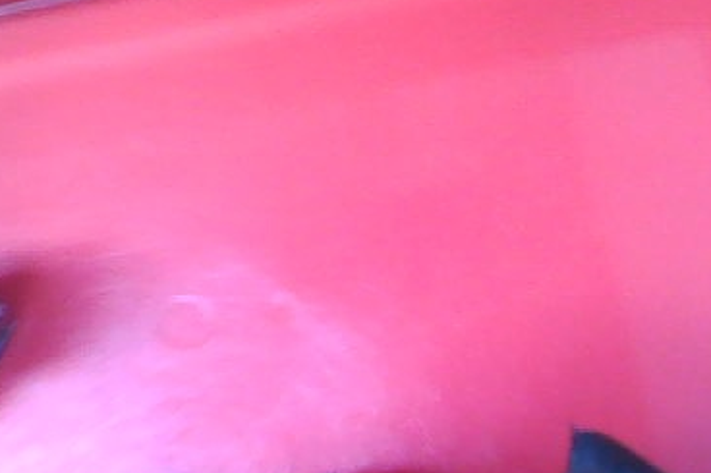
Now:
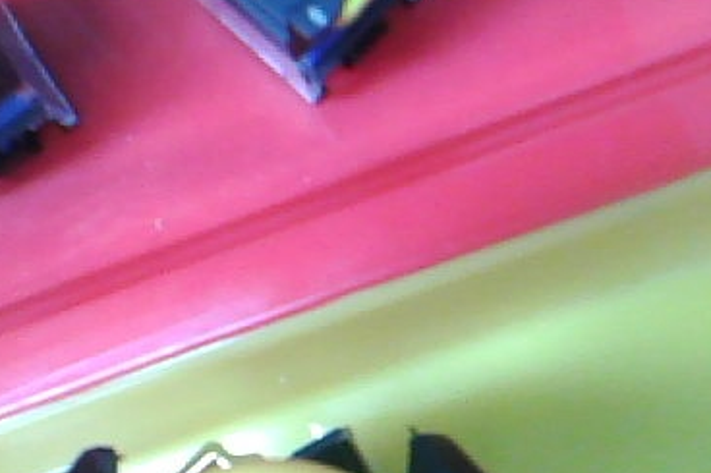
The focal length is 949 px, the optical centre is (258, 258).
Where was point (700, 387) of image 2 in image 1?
out of view
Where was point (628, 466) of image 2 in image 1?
out of view
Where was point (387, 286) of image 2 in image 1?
out of view
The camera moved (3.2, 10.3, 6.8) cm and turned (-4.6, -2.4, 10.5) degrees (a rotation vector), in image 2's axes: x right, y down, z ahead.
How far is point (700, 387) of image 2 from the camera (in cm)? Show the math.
Same point in image 1: out of view, so can't triangulate
Depth ≈ 16.3 cm
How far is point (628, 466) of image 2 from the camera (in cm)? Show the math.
Same point in image 1: out of view, so can't triangulate
Depth ≈ 16.3 cm
